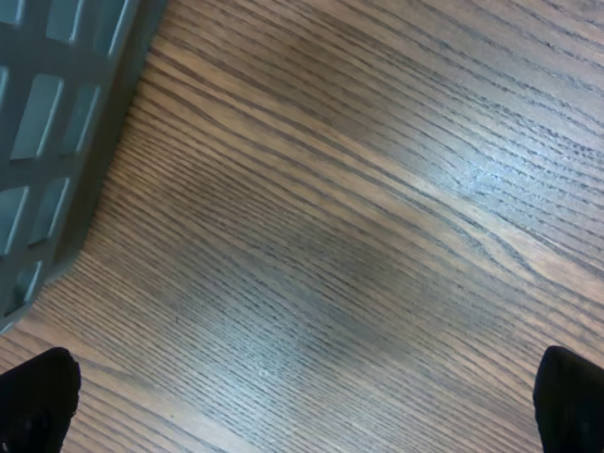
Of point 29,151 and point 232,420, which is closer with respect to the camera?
point 29,151

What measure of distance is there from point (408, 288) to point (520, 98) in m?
0.093

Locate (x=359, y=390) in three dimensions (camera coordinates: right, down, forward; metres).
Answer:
(0.028, 0.081, 0.200)

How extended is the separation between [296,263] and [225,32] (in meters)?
0.110

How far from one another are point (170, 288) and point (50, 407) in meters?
0.124

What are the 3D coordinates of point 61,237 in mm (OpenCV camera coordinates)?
(-103, 5, 172)

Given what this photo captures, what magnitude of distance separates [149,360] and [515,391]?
0.183m

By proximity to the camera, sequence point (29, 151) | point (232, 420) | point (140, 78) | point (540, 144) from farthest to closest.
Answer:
point (232, 420)
point (140, 78)
point (540, 144)
point (29, 151)

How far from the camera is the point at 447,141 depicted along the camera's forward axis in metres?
0.175

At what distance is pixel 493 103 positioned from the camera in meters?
0.170

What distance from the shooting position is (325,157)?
184 mm

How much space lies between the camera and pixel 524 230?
0.176 m

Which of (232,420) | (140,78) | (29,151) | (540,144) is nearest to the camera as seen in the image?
(29,151)

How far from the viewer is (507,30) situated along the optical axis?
6.48 inches

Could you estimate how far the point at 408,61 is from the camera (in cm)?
17.2

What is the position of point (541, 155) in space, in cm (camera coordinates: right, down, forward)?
(10.0, -3.0, 17.0)

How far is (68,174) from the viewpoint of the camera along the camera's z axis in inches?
6.15

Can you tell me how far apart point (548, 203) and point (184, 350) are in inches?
7.30

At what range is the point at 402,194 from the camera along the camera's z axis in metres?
0.181

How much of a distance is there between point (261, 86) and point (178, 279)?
10.2cm

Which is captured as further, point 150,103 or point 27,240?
point 150,103

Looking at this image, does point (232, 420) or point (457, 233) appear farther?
point (232, 420)

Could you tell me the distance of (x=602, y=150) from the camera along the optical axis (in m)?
0.167
